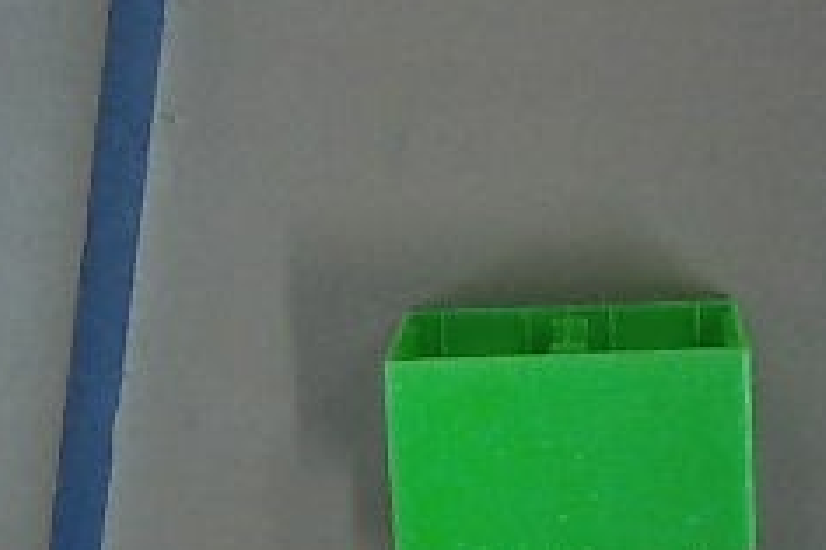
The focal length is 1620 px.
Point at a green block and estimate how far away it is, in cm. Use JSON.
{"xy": [575, 432], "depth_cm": 27.6}
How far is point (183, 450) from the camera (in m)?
0.313
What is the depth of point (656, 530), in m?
0.279
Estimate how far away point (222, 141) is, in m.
0.302
